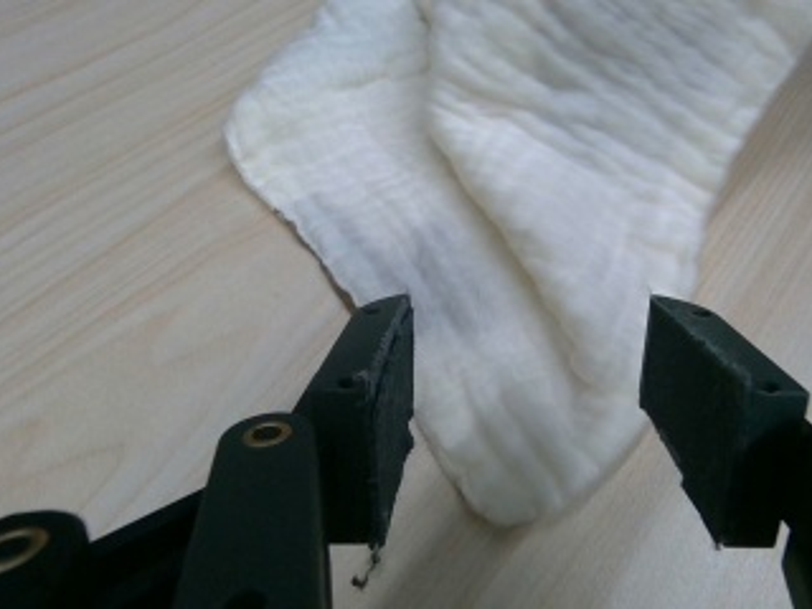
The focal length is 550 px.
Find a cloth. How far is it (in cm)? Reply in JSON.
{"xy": [503, 381], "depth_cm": 14.9}
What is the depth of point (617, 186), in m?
0.183
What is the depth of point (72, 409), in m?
0.139
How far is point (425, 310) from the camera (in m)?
0.158
